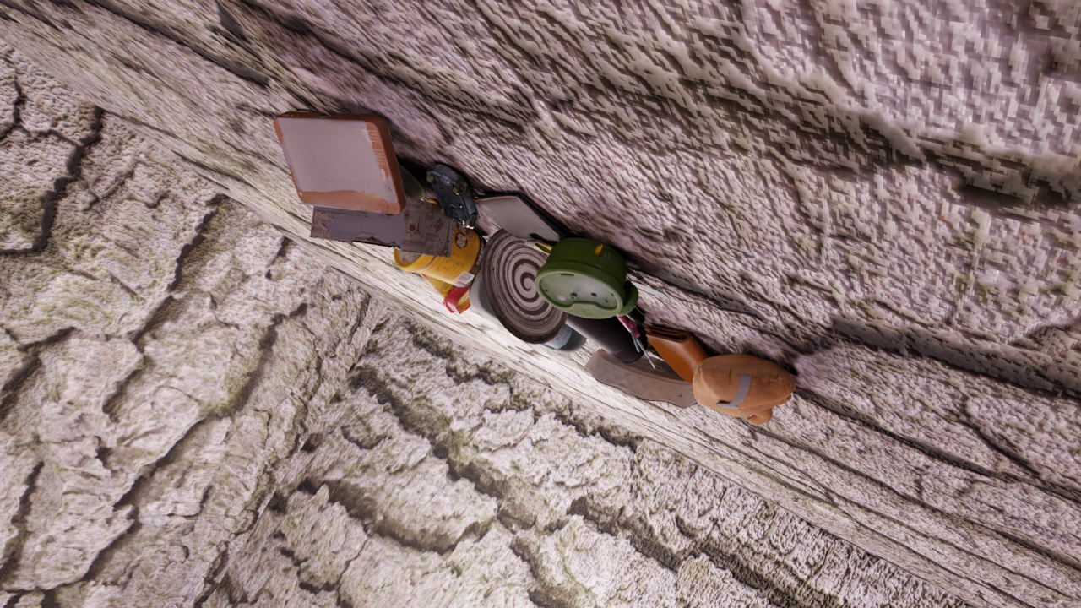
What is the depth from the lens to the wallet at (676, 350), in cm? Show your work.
Edge pixels: (645, 326), (693, 376)
Physical size parallel to the image plane ≈ 10.8 cm
Size in the image = √((693 − 645)² + (376 − 326)²) = 69 px
Focal length ≈ 770 px
Depth = focal length × physical size / size in the image = 770 × 10.8 / 69 = 120.5 cm
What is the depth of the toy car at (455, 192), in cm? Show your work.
Edge pixels: (439, 163), (471, 228)
Physical size parallel to the image plane ≈ 9.9 cm
Size in the image = √((471 − 439)² + (228 − 163)²) = 72 px
Depth = focal length × physical size / size in the image = 770 × 9.9 / 72 = 105.9 cm
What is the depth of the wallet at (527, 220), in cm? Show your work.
Edge pixels: (479, 197), (562, 238)
Physical size parallel to the image plane ≈ 12.1 cm
Size in the image = √((562 − 479)² + (238 − 197)²) = 93 px
Depth = focal length × physical size / size in the image = 770 × 12.1 / 93 = 100.2 cm
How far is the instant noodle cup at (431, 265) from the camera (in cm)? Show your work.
Edge pixels: (393, 255), (481, 255)
Physical size parallel to the image plane ≈ 14.1 cm
Size in the image = 481 − 393 = 88 px
Depth = focal length × physical size / size in the image = 770 × 14.1 / 88 = 123.4 cm
